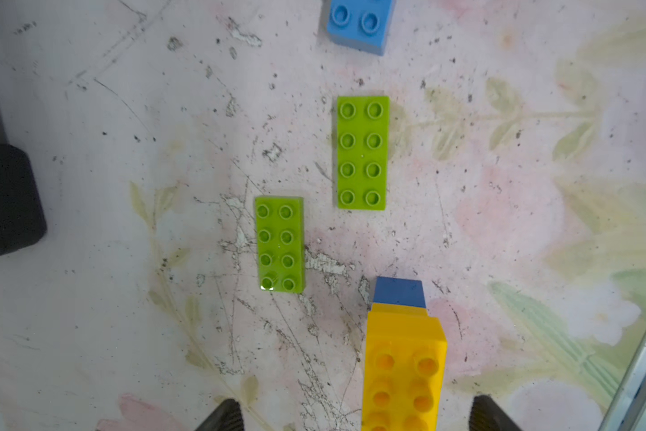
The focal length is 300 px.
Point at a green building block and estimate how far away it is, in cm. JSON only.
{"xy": [361, 113], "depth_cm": 18.2}
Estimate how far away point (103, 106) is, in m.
0.21
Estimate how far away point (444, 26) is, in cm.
17.3
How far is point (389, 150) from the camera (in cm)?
19.5
